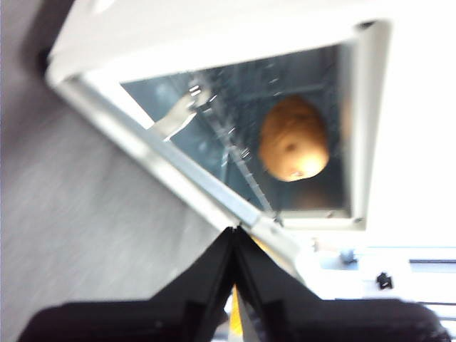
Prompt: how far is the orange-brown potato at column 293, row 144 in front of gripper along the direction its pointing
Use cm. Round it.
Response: 18 cm.

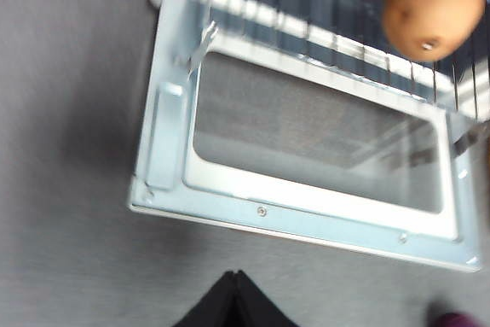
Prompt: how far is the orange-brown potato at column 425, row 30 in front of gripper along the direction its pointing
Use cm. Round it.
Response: 17 cm.

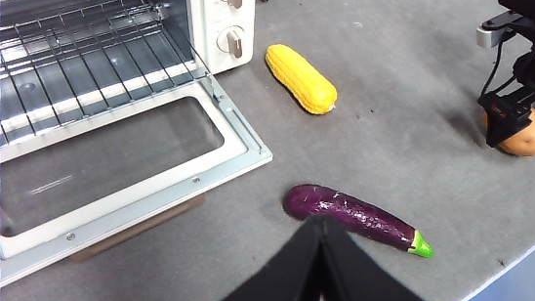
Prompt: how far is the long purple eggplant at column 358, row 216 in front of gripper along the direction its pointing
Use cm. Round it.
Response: 31 cm.

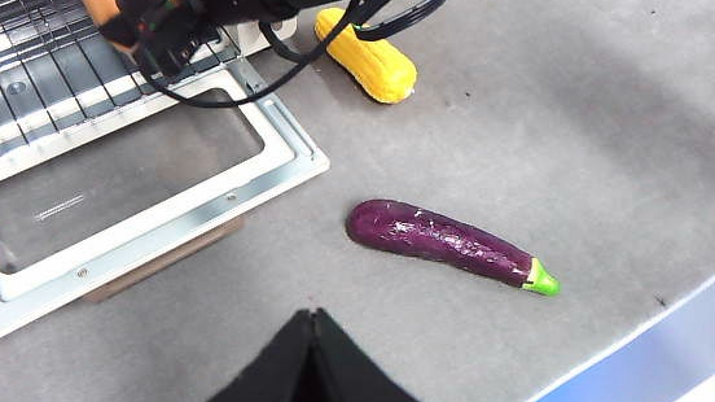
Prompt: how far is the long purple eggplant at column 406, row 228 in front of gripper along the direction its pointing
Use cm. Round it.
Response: 32 cm.

